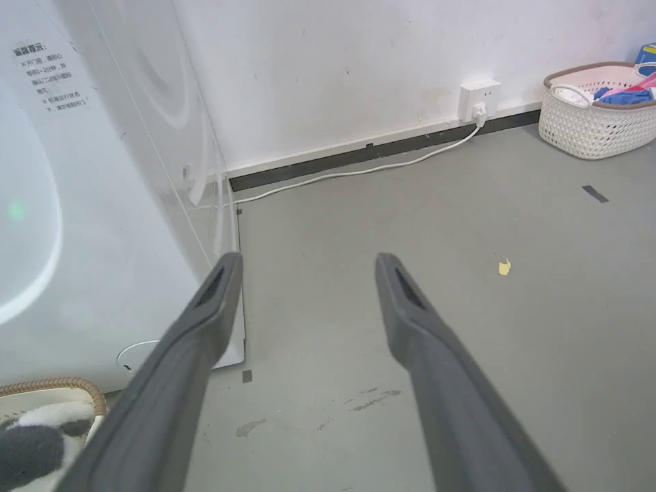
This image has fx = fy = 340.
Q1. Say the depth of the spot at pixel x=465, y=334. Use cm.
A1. About 61.9 cm from the camera.

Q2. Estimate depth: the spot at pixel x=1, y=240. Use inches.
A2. Close to 13.5 in.

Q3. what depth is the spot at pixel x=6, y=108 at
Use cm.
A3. Estimated at 27.6 cm.

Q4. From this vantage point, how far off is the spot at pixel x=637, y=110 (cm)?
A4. It's 86.0 cm away.

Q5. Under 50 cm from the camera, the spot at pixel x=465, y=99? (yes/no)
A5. No.

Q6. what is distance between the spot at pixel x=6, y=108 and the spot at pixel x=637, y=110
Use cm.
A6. roughly 119.8 cm

